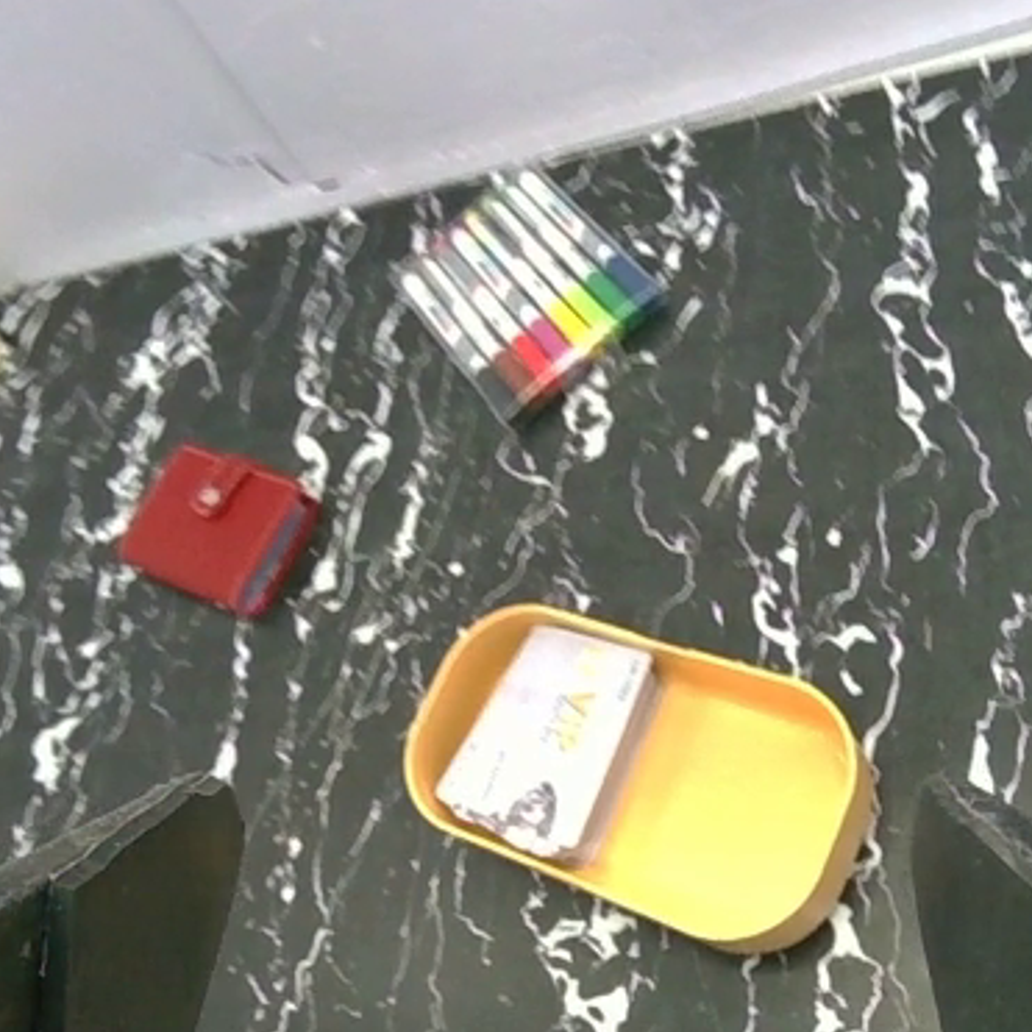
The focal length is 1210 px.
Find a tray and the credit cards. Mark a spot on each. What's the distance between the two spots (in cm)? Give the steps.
Tray: at (730, 819), depth ≈ 48.3 cm
Credit cards: at (541, 738), depth ≈ 50.0 cm
Offset across the image ≈ 8.3 cm
Depth offset = 50.0 - 48.3 = 1.7 cm
Distance = √(offset across the image² + depth offset²) = √(8.3² + 1.7²) = 8.5 cm
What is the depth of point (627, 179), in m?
0.65
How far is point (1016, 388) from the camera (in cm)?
51.3
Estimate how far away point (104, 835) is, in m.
0.12
